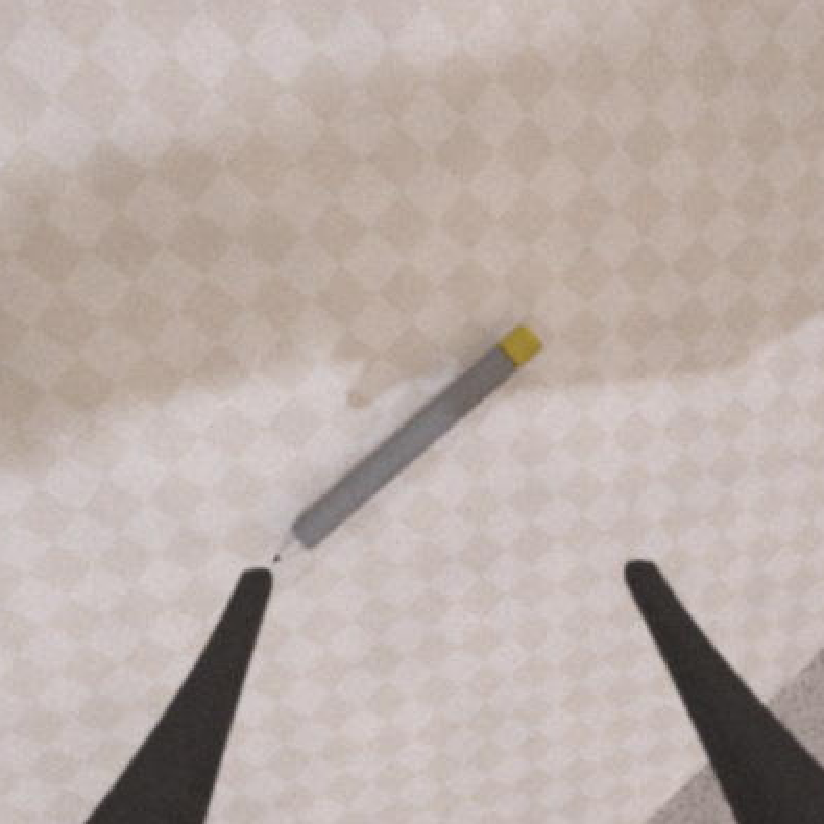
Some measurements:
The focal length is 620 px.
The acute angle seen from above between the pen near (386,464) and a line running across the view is 41 degrees.
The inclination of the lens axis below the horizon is 67 degrees.
